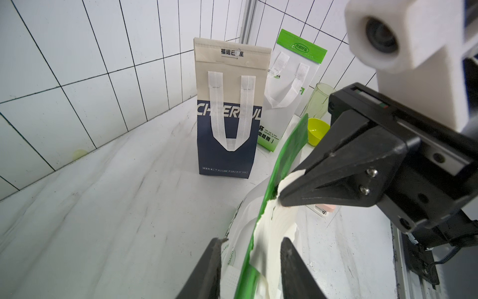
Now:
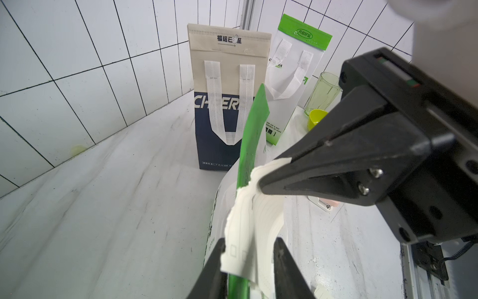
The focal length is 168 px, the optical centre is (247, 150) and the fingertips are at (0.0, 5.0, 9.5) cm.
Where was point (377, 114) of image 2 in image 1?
[364, 128]
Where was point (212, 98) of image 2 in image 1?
[214, 106]
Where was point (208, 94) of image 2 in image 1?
[210, 102]
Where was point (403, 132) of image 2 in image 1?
[385, 139]
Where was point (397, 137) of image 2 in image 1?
[382, 143]
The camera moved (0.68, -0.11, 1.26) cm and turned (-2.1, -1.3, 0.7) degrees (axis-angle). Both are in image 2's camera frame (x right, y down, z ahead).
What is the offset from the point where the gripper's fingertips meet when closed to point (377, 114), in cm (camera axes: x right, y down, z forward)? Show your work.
Same point in image 1: (364, 128)
Lens distortion: small
Without the rotation = (364, 128) rotated by (2.1, 1.3, -0.7) degrees = (370, 120)
Disparity in x = 370 - 377 = -7 px, too small to triangulate
Depth by eye ~ 8.9 cm
Right of the camera = (x - centre x) * depth / focal length = (377 - 247) * 8.9 / 168 = 6.9 cm
Down from the camera = (y - centre y) * depth / focal length = (114 - 150) * 8.9 / 168 = -1.9 cm
Offset = (right, down, depth) - fingertips = (6.9, -1.9, 8.9) - (0.0, 5.0, 9.5) = (6.9, -6.9, -0.6) cm
Between the fingers? no
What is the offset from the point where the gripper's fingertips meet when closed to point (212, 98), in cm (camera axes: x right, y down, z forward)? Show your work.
Same point in image 1: (214, 106)
Lens distortion: small
Without the rotation = (214, 106) rotated by (2.1, 1.3, -0.7) degrees = (217, 100)
Disparity in x = 217 - 212 = 5 px, too small to triangulate
Depth by eye ~ 28.9 cm
Right of the camera ~ -6.0 cm
Down from the camera ~ -8.4 cm
Offset = (right, down, depth) - fingertips = (-6.0, -8.4, 28.9) - (0.0, 5.0, 9.5) = (-6.0, -13.4, 19.4) cm
Between the fingers? no
